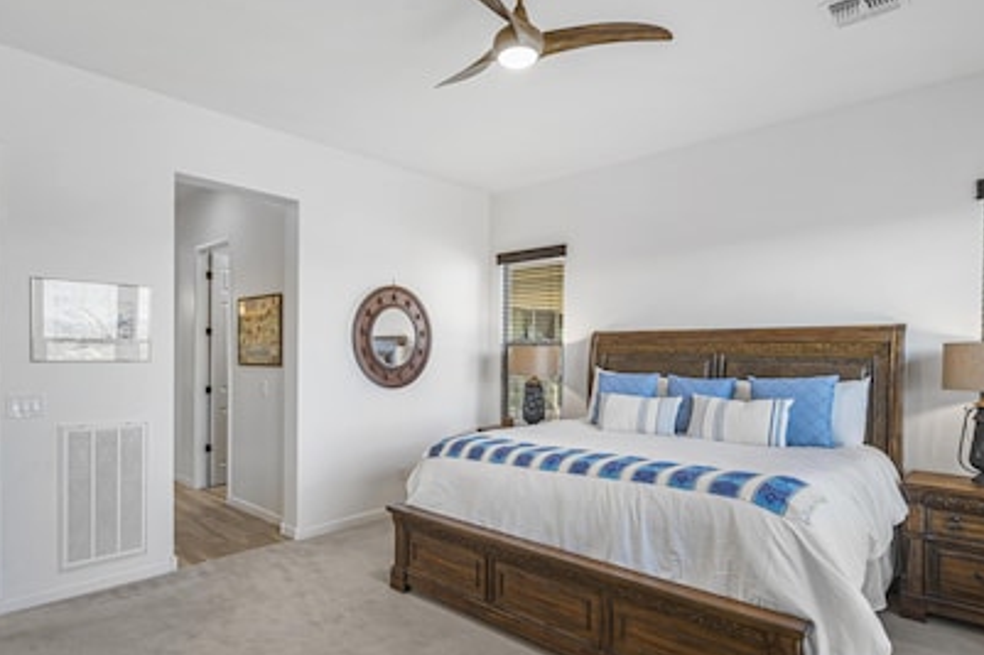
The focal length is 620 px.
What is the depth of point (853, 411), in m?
3.564
